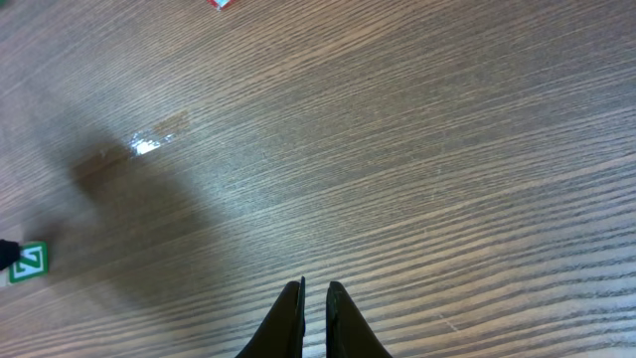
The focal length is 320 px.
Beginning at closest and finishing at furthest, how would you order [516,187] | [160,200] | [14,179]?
1. [516,187]
2. [160,200]
3. [14,179]

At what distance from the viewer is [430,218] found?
8.06 inches

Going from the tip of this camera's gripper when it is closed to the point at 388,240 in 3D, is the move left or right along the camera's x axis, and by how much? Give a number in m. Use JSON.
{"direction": "right", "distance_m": 0.048}

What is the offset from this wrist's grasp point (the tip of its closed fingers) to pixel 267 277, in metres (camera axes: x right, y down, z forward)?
(-0.034, 0.037, 0.140)

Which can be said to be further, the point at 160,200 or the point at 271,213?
the point at 160,200

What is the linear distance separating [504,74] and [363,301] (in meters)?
0.169

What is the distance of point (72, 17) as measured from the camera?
0.279 m

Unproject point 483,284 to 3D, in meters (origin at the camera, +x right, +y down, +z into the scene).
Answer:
(0.104, 0.065, 0.197)

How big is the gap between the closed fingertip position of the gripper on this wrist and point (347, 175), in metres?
0.131

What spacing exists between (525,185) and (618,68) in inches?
3.13

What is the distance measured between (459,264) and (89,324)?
1.007ft

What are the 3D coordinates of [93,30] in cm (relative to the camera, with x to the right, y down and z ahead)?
(-18.9, -12.7, 27.3)

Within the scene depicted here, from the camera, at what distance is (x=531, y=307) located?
19.1 centimetres

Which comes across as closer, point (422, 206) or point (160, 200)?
point (422, 206)

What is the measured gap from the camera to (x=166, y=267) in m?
0.257

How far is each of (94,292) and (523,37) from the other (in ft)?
1.227

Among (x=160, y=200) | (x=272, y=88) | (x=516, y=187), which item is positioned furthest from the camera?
(x=160, y=200)

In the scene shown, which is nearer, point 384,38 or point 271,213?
point 384,38

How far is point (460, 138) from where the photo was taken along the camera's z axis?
199 millimetres

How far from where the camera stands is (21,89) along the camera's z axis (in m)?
0.296

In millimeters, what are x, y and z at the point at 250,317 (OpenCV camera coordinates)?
(-47, 103, 238)

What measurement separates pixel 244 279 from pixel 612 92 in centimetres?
25.8

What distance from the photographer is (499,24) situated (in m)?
0.193

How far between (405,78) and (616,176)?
130 millimetres

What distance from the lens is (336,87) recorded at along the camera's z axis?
0.219 m

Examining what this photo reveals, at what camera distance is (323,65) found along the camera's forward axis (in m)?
0.221

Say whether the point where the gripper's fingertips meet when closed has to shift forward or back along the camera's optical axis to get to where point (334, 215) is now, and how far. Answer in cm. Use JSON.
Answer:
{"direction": "forward", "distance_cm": 12.6}
